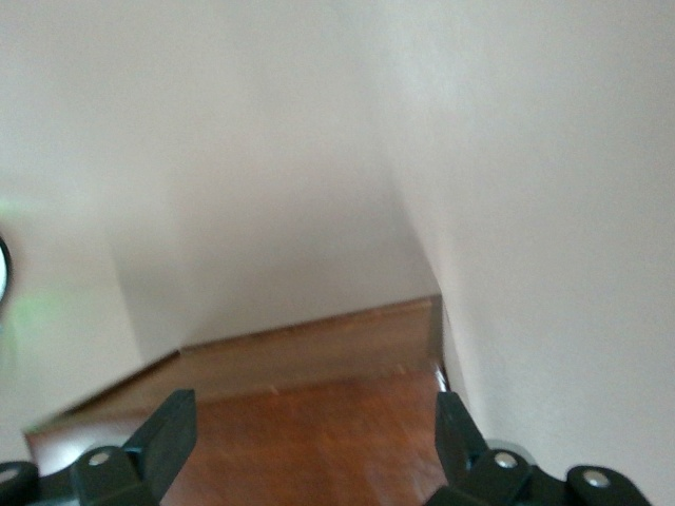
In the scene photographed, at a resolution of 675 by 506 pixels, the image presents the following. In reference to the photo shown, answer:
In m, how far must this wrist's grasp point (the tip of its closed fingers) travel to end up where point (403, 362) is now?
0.115

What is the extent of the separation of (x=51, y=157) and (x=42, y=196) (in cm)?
5.6

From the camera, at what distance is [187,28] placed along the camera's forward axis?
48.8 cm

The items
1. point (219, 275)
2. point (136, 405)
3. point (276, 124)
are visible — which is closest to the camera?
point (136, 405)

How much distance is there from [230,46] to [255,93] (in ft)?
0.208

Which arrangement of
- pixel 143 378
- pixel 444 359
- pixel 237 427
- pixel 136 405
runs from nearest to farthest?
pixel 444 359
pixel 237 427
pixel 136 405
pixel 143 378

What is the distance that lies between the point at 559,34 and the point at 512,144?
4.46 inches

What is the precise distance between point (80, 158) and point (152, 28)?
0.194 m

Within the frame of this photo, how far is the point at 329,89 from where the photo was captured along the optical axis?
1.501ft

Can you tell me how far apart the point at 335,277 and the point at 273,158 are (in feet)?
0.519

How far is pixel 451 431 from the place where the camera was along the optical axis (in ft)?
0.414

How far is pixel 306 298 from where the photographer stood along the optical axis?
1.608 ft

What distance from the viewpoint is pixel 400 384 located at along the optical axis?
25.5 centimetres

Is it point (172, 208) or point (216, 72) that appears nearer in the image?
point (216, 72)

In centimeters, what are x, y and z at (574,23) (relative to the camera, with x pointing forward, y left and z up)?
(39.7, -22.9, 22.9)

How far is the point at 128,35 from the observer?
507mm

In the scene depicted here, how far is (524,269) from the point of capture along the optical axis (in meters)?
0.430

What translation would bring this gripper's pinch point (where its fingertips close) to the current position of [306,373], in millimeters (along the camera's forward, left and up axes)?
(134, 15, -22)

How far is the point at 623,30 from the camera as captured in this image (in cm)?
38.8

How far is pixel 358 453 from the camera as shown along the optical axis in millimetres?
266

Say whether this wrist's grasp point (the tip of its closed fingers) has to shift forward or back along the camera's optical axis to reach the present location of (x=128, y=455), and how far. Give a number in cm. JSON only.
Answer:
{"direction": "back", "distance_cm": 5.3}

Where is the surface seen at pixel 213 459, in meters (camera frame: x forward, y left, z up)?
(0.293, 0.092, -0.145)

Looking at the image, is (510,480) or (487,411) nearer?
(510,480)

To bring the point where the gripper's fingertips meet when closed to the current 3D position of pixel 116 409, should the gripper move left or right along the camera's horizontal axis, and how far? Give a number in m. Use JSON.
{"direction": "left", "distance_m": 0.173}

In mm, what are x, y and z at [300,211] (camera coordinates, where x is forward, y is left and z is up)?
(480, 48, 54)

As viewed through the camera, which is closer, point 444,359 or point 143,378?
point 444,359

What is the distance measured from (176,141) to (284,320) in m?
0.260
